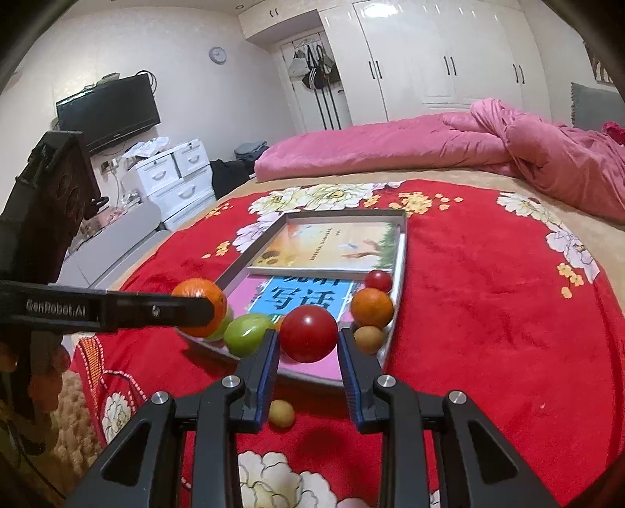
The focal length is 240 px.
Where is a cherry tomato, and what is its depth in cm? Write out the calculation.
Location: (309, 330)
Endpoints: (279, 333), (338, 333)
Size in pixels = 338 − 279 = 59 px
True size ≈ 2.9 cm
Depth = focal length × true size ÷ size in pixels = 240 × 2.9 ÷ 59 = 11.8 cm
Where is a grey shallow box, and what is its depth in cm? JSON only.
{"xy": [237, 272], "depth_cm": 33.8}
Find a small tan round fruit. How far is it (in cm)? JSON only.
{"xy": [281, 411], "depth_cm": 16.5}
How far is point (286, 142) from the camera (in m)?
0.882
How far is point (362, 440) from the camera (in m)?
0.141
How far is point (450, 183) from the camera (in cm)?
42.8
